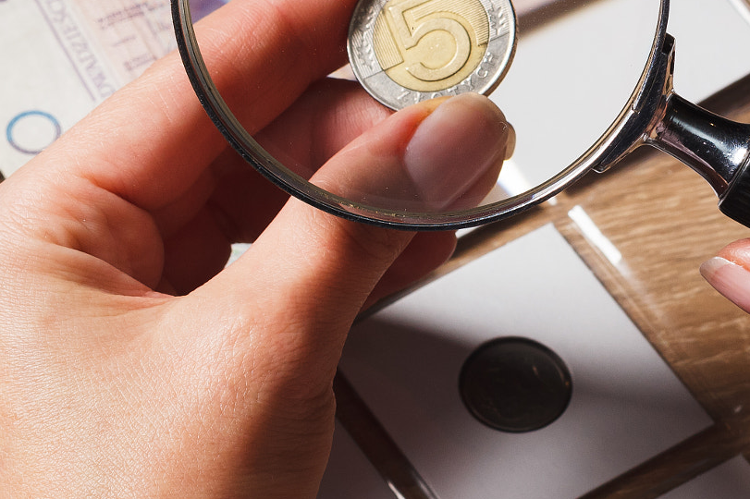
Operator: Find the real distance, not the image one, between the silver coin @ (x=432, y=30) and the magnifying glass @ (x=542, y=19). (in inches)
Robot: about 0.7 inches
